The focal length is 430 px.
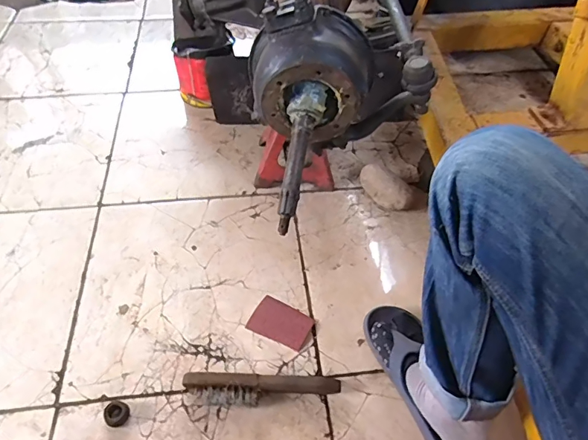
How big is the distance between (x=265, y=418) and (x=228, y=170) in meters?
0.533

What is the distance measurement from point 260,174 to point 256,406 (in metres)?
0.479

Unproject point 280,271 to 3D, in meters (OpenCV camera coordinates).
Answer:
(-0.026, 0.097, 0.813)

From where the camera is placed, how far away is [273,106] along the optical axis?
2.098 ft

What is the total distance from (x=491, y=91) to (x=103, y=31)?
1166 mm

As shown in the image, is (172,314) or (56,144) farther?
(56,144)

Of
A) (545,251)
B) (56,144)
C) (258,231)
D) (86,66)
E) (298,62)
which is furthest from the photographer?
(86,66)

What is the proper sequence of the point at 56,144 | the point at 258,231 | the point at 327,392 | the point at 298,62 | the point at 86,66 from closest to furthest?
the point at 298,62 → the point at 327,392 → the point at 258,231 → the point at 56,144 → the point at 86,66

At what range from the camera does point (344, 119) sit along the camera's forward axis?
651mm

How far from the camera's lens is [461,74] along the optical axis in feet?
4.092

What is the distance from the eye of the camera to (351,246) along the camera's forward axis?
2.814 ft

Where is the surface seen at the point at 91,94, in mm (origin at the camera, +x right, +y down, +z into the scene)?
(-539, -335, 1150)

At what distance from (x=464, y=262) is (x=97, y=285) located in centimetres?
64.1

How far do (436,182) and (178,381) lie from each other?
0.505 meters

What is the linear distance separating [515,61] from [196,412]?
1.272 metres

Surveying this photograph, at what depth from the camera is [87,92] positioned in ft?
3.791

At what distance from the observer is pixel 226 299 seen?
77.3 cm

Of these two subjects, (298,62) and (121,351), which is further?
(121,351)

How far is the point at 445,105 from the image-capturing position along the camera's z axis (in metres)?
0.870

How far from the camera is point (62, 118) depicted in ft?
3.514

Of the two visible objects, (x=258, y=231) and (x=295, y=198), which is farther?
(x=258, y=231)

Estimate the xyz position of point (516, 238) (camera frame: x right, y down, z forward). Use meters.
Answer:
(0.182, 0.015, 0.352)

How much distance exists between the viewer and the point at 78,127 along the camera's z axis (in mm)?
1052
